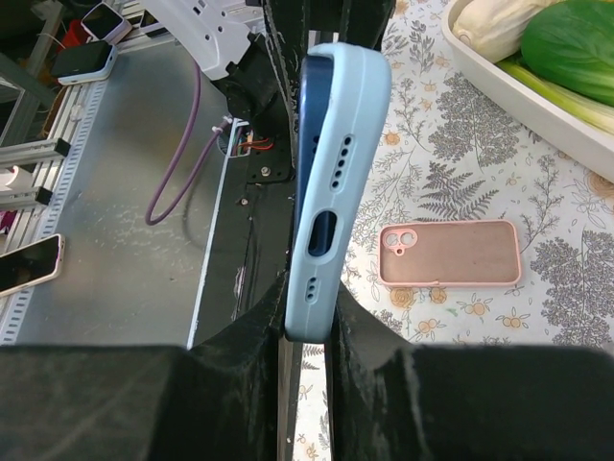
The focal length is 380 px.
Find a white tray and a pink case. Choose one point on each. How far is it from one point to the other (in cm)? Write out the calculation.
White tray: at (585, 143), depth ≈ 36.8 cm
Pink case: at (455, 254), depth ≈ 42.6 cm
Gap in the image plane ≈ 15.6 cm
Depth gap = 42.6 − 36.8 = 5.8 cm
Straight-line distance = √(gap in the image plane² + depth gap²) = √(15.6² + 5.8²) = 16.6 cm
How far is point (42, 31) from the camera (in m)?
2.20
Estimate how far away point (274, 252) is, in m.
0.51
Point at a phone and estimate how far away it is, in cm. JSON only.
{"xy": [33, 264], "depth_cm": 63.9}
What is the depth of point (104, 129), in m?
0.73
